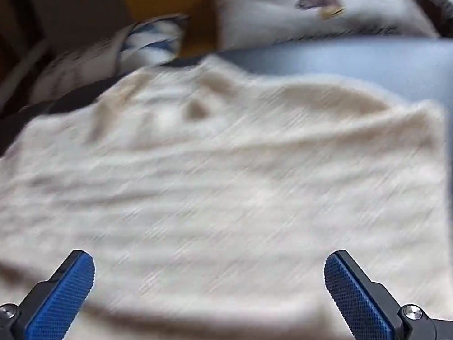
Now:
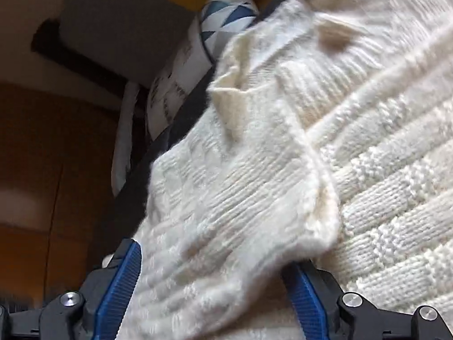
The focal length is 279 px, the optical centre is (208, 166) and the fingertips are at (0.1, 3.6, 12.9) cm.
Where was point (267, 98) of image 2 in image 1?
[131, 123]
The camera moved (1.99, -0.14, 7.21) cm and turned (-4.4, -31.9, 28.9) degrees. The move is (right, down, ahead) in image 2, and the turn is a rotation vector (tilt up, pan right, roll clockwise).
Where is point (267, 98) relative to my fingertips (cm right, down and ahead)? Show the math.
In image 1: (131, 123)
Lens distortion: too large to triangulate
Depth: about 16.9 cm
Right of the camera: about 3.7 cm
Down from the camera: about -4.3 cm
Offset = (right, down, depth) - fingertips = (3.7, -4.3, 16.9) - (0.1, 3.6, 12.9) = (3.6, -7.9, 4.0) cm
Between the fingers? no
